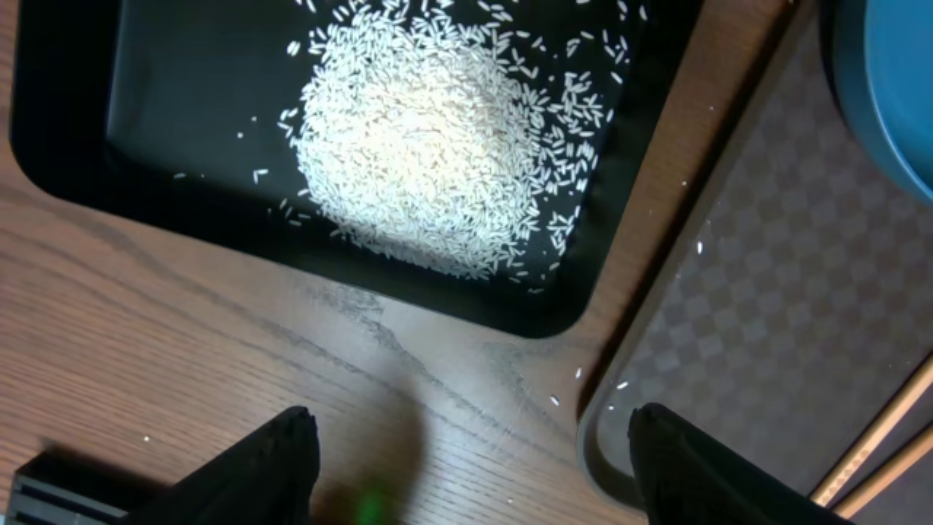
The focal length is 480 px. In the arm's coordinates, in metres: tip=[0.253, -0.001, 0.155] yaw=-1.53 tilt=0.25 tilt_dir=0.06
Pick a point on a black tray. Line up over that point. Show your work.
Black tray: pixel (118, 124)
Spot straight below the gripper: (469, 263)
Gap right in the image ≈ -0.183 m
Gap up in the image ≈ 0.071 m
Image right, in the arm's axes = (cos(yaw), sin(yaw)) = (cos(-1.53), sin(-1.53)) = (0.041, -0.999)
Image up, in the arm's axes = (-sin(yaw), cos(yaw)) = (0.999, 0.041)
Move = gap right × image right + gap up × image up = -0.183 × (0.041, -0.999) + 0.071 × (0.999, 0.041) = (0.063, 0.186) m
Target = tip + move = (0.253, -0.001) + (0.063, 0.186) = (0.316, 0.185) m
Length of the move = √(0.063² + 0.186²) = 0.196 m
Already lined up (within 0.02 m)? 0.196 ≥ 0.02, so no
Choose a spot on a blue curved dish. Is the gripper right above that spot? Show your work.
Blue curved dish: pixel (863, 60)
Spot straight below the gripper: (469, 263)
Gap right in the image ≈ 0.156 m
Gap up in the image ≈ 0.096 m
Image right, in the arm's axes = (cos(yaw), sin(yaw)) = (cos(-1.53), sin(-1.53)) = (0.041, -0.999)
Image up, in the arm's axes = (-sin(yaw), cos(yaw)) = (0.999, 0.041)
Move = gap right × image right + gap up × image up = 0.156 × (0.041, -0.999) + 0.096 × (0.999, 0.041) = (0.102, -0.152) m
Target = tip + move = (0.253, -0.001) + (0.102, -0.152) = (0.355, -0.153) m
Length of the move = √(0.102² + (-0.152)²) = 0.183 m
Lined up (within 0.02 m)? 0.183 ≥ 0.02, so no
